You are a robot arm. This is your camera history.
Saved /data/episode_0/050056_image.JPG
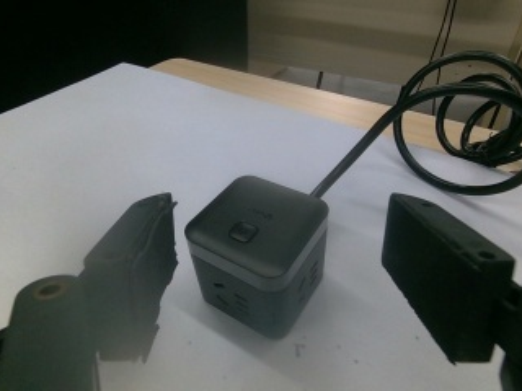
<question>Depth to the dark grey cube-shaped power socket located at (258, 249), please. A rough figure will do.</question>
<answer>Somewhere near 7in.</answer>
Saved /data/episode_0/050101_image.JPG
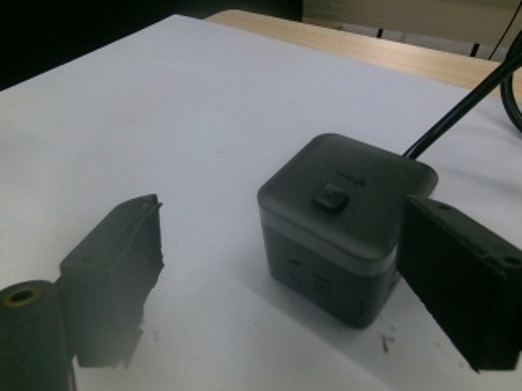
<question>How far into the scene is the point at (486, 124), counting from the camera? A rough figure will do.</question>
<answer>The depth is 10in.</answer>
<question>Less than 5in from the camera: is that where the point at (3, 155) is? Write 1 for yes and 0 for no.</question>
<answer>0</answer>
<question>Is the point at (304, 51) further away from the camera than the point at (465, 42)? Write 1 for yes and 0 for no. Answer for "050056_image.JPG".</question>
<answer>1</answer>
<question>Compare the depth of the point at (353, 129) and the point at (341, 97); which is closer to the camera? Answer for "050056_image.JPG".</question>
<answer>It looks like the point at (353, 129) is nearer.</answer>
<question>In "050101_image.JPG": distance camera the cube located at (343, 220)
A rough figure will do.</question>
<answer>Close to 5in.</answer>
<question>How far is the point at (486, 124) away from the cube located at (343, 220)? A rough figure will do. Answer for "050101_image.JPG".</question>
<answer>Roughly 7in.</answer>
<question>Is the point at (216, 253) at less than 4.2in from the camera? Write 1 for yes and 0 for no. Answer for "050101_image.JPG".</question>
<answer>0</answer>
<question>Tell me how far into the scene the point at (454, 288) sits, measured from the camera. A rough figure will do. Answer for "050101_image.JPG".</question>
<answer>That's 3in.</answer>
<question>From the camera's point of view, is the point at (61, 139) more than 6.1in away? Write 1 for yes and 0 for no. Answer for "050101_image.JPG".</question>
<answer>1</answer>
